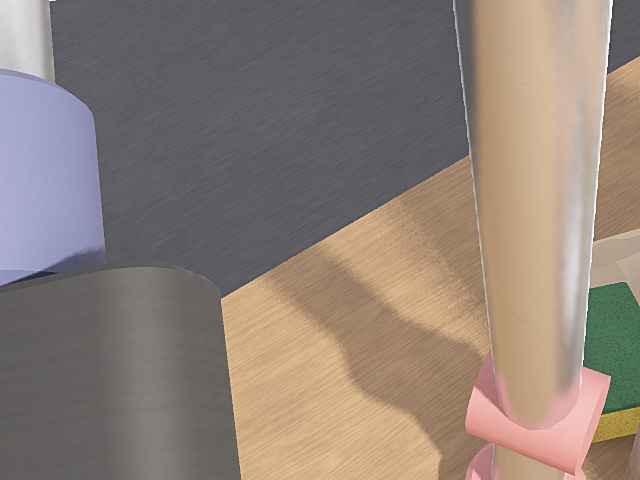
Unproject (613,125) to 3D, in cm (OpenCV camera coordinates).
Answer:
(26.5, -10.3, 89.0)

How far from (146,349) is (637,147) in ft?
2.477

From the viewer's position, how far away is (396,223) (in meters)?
0.829

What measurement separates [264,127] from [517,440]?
5.700 feet

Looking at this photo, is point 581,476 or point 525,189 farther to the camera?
point 581,476

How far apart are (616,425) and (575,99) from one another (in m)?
0.419

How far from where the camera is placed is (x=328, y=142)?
2165 mm

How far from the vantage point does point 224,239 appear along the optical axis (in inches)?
78.35

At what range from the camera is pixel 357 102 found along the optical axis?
225.1 cm

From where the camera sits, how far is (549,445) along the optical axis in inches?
20.66

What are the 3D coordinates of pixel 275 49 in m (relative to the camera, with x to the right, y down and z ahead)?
(-0.109, -0.467, 2.416)

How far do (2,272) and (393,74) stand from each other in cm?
216.0

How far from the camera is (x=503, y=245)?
36.8 cm

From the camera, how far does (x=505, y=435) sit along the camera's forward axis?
1.762 feet

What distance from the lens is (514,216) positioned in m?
0.346

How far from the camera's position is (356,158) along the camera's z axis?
2.122 meters

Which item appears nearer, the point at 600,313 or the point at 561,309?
the point at 561,309

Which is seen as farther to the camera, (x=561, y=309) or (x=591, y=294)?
(x=591, y=294)

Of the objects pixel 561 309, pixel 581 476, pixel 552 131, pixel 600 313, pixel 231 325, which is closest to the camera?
pixel 552 131

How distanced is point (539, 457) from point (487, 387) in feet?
0.157

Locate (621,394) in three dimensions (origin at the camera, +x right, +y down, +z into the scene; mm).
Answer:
(198, 101, 647)

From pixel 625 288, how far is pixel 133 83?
1839 mm

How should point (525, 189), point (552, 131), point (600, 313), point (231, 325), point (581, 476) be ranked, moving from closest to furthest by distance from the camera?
point (552, 131) → point (525, 189) → point (581, 476) → point (600, 313) → point (231, 325)
